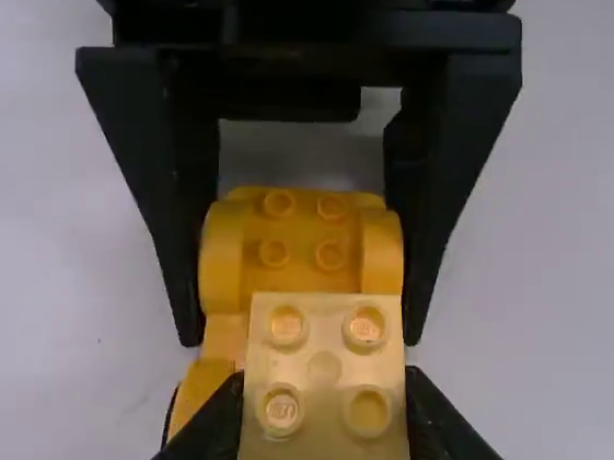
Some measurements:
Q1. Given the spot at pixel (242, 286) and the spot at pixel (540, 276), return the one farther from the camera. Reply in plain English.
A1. That would be the spot at pixel (540, 276).

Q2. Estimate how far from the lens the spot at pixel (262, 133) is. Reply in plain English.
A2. Its depth is about 171 millimetres.

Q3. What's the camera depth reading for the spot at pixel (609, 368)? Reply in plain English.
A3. The camera is 135 millimetres from the spot at pixel (609, 368).

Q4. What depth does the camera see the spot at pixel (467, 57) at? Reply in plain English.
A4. Maybe 97 millimetres.

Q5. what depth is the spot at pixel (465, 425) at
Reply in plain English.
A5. 66 millimetres.

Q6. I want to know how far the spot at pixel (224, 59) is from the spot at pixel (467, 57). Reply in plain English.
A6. My estimate is 58 millimetres.

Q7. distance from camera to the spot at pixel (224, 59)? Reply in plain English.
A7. Looks like 108 millimetres.

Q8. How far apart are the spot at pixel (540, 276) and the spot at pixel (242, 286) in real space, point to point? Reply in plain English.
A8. It comes to 105 millimetres.

